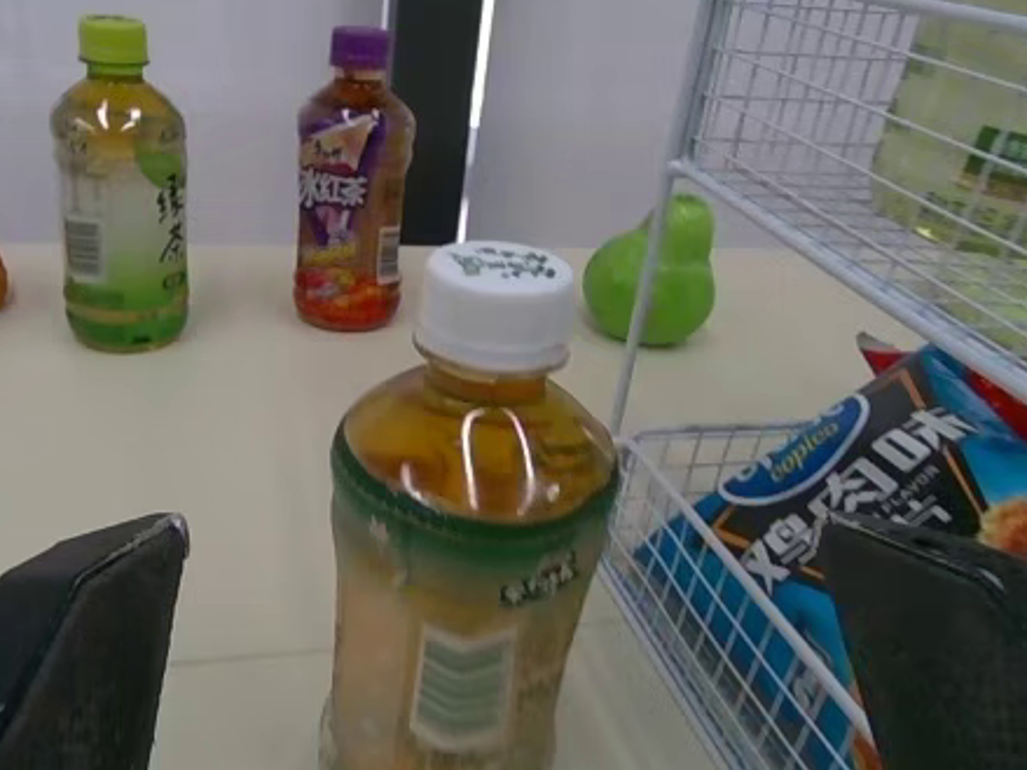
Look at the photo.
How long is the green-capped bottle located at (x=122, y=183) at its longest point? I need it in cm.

15.6 cm

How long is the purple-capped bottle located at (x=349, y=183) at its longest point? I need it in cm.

15.6 cm

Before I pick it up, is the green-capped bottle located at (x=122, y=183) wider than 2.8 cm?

Yes

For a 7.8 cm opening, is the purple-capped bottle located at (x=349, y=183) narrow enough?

Yes

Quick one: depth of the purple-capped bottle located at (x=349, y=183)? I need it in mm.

476 mm

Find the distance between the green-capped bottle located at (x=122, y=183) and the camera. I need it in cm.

43.1 cm

